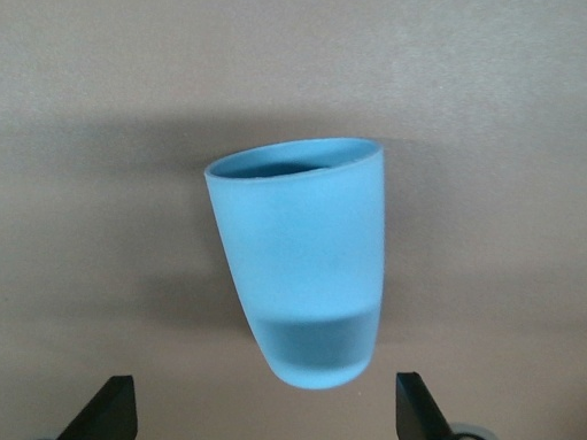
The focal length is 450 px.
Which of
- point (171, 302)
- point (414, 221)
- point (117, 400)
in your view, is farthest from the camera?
point (171, 302)

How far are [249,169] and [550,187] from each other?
0.486 feet

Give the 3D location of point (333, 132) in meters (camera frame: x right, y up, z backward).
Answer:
(0.020, 0.043, -0.217)

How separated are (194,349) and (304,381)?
8.2cm

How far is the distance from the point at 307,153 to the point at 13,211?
0.162 m

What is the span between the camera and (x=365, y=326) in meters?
0.192

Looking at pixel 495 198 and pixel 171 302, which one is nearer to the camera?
pixel 495 198

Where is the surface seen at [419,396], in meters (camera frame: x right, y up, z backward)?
(0.037, -0.052, -0.129)

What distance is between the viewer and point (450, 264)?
23.0 cm

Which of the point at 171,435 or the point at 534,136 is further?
the point at 171,435

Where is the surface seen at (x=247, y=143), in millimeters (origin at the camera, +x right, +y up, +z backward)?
(-23, 38, -221)

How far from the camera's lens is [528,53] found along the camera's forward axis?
7.96 inches

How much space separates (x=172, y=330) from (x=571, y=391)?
0.225 m

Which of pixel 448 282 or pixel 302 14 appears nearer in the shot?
pixel 302 14

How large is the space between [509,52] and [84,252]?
0.237m

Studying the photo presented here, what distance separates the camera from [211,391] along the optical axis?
0.848 feet

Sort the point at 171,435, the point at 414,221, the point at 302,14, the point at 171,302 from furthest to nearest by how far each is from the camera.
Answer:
the point at 171,435 > the point at 171,302 > the point at 414,221 > the point at 302,14

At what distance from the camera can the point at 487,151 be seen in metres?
0.214

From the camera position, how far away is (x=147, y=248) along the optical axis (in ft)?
0.784

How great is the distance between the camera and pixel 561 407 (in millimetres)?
246

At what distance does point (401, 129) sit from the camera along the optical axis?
0.703 feet

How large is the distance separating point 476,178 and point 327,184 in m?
0.096

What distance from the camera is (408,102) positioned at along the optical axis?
211mm
